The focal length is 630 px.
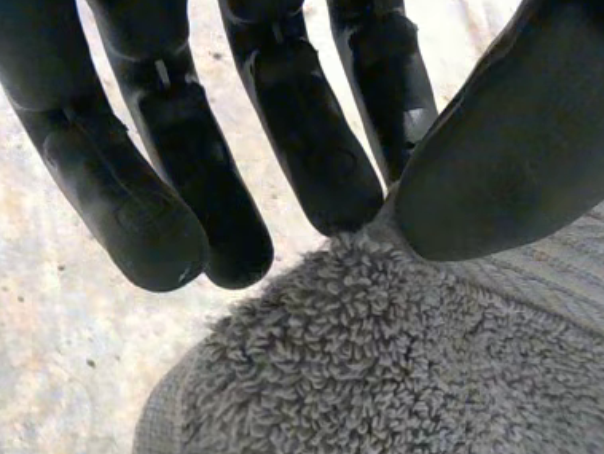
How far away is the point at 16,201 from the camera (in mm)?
605

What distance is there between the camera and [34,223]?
598 millimetres

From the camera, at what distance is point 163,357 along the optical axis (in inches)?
21.93

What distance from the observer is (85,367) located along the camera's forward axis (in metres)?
0.554

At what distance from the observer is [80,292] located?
577 mm

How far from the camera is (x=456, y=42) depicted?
664mm

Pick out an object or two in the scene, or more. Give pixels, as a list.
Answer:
- grey terry-cloth towel [466,448]
